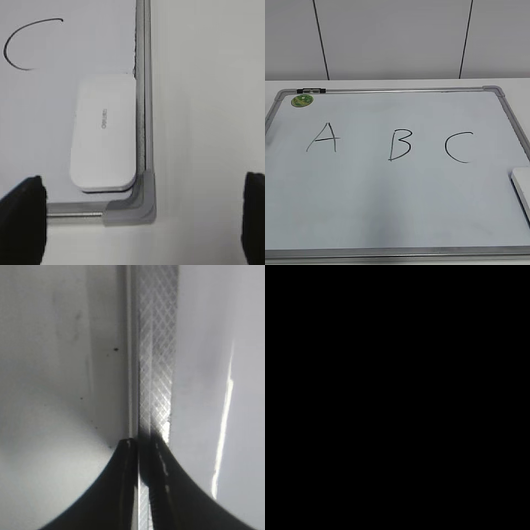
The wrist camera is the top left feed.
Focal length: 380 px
Judging from the image, how far is the eraser near (102, 131) from point (97, 116)? Roughly is fine. Answer: About 2 cm.
From where the camera sits, does the eraser near (102, 131) lie nearer than point (49, 23)? Answer: yes
what depth is point (97, 116) at
Roughly is fine. Answer: Close to 38 cm.
distance from camera to point (22, 163)? Roughly is fine. Answer: About 39 cm.
